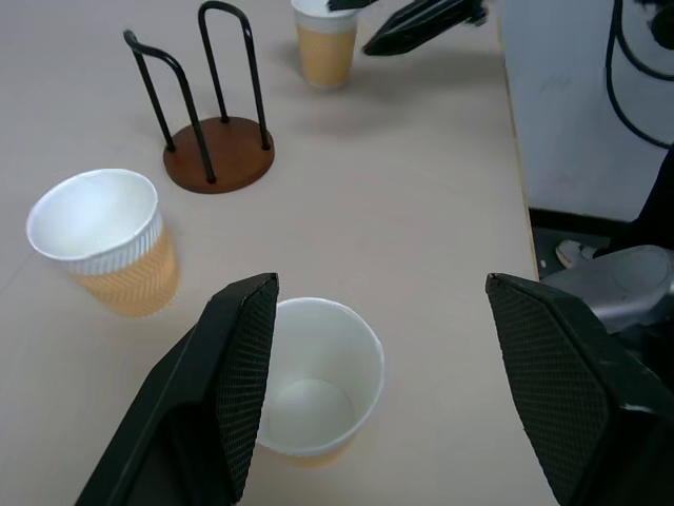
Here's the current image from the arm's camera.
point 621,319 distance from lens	431 millimetres
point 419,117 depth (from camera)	431 millimetres
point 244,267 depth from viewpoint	329 millimetres
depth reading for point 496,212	359 millimetres
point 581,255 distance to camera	1072 millimetres
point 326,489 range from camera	243 millimetres
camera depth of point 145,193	261 millimetres
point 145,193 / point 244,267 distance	96 millimetres
